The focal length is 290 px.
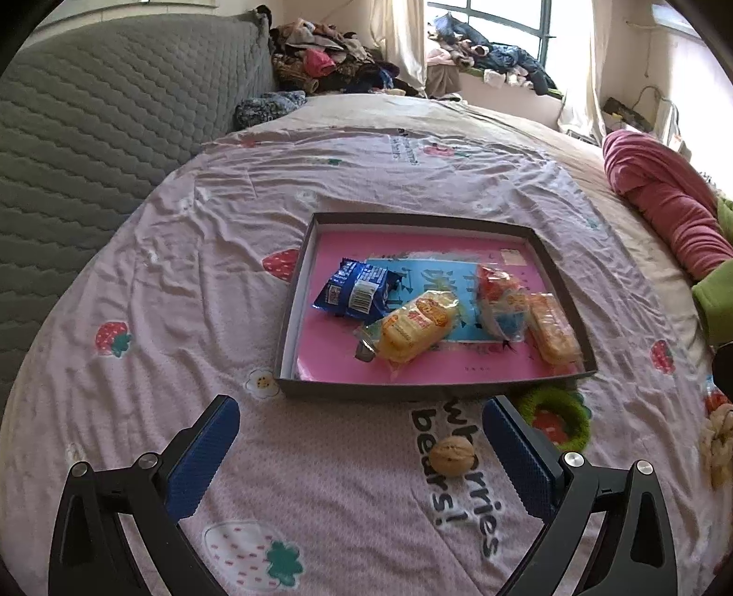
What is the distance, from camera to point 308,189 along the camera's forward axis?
17.45 inches

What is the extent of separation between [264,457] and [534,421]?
0.766 ft

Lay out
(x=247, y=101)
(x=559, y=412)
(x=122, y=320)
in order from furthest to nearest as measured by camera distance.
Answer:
1. (x=247, y=101)
2. (x=122, y=320)
3. (x=559, y=412)

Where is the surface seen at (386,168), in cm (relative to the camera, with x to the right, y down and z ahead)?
(3.7, -23.7, 49.7)

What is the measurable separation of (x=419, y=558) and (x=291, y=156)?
665 mm

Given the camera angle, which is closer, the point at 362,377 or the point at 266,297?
the point at 362,377

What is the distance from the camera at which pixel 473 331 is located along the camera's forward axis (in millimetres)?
279

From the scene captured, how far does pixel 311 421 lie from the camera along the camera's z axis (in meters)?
0.22

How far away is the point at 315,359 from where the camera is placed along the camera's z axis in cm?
25.6

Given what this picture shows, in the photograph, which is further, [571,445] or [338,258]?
[338,258]

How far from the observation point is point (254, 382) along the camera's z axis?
0.792ft

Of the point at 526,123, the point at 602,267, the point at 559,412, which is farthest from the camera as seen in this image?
the point at 526,123

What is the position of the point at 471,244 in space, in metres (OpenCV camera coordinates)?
(0.139, -0.072, 0.367)

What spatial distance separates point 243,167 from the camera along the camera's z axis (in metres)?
0.52

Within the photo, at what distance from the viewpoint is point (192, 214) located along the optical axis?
1.364 feet

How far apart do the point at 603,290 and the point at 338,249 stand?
1.264 feet

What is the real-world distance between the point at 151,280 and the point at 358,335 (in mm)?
297

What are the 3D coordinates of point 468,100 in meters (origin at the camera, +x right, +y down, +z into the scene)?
(0.902, -1.771, 2.034)

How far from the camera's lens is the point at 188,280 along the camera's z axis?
1.053 feet

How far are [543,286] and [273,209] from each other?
39.3 centimetres

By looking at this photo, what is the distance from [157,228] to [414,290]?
0.43 meters

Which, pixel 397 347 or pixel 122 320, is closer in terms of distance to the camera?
pixel 397 347

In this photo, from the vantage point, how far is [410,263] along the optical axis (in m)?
0.34
